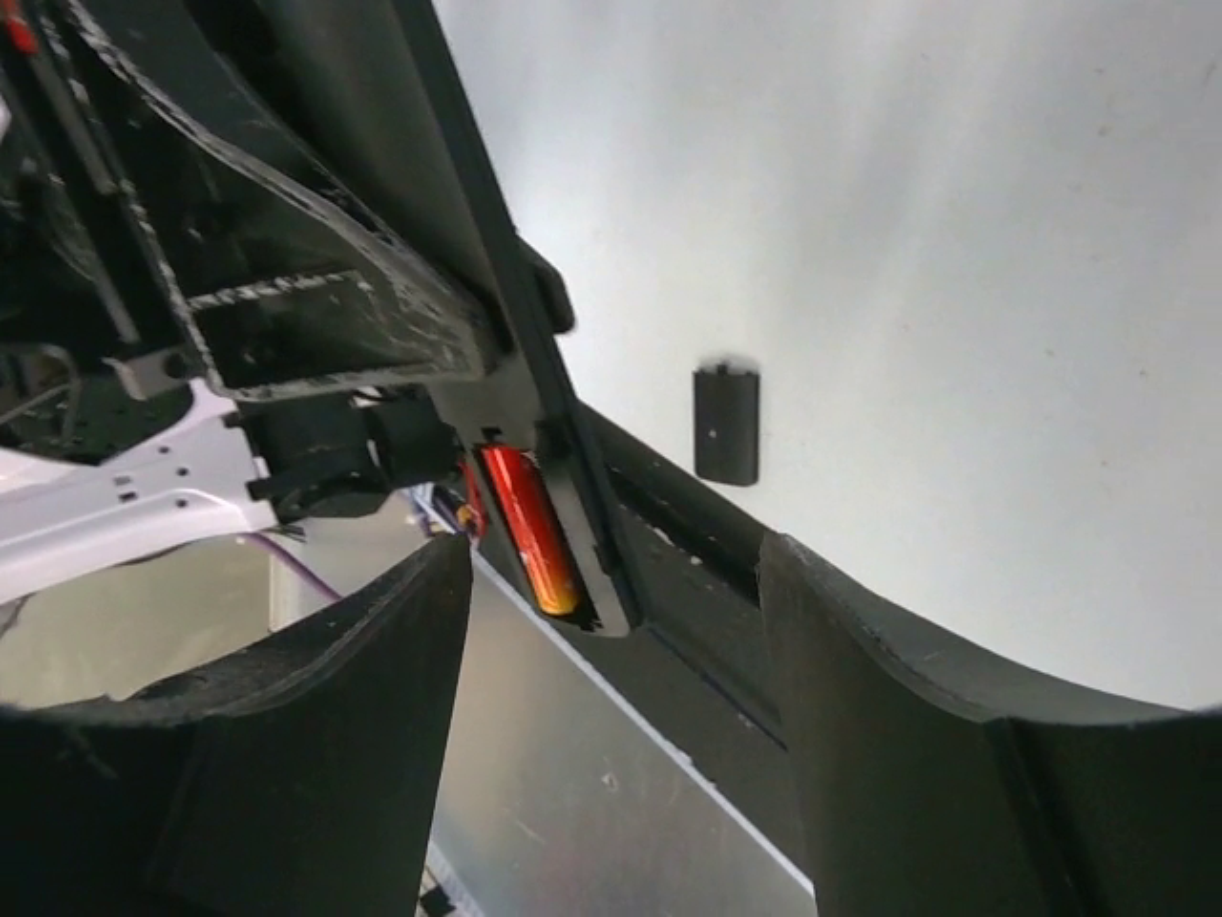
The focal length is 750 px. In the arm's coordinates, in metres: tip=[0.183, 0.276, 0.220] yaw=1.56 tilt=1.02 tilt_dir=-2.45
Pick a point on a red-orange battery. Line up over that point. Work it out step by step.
Red-orange battery: at (516, 478)
Going straight down, the gripper lands at: (1001, 440)
Gap right in the image ≈ -0.024 m
Gap up in the image ≈ 0.011 m (measured in the arm's xy plane; from this camera angle, the point appears below the landing spot)
Image right, in the arm's axes = (cos(yaw), sin(yaw)) = (cos(1.56), sin(1.56)) = (0.011, 1.000)
Image up, in the arm's axes = (-sin(yaw), cos(yaw)) = (-1.000, 0.011)
Move = gap right · image right + gap up · image up = -0.024 · (0.011, 1.000) + 0.011 · (-1.000, 0.011) = (-0.011, -0.024) m
Target = tip + move = (0.183, 0.276) + (-0.011, -0.024) = (0.172, 0.252) m
Distance to move = √((-0.011)² + (-0.024)²) = 0.026 m
Lined up already (within 0.02 m)? 0.026 ≥ 0.02, so no
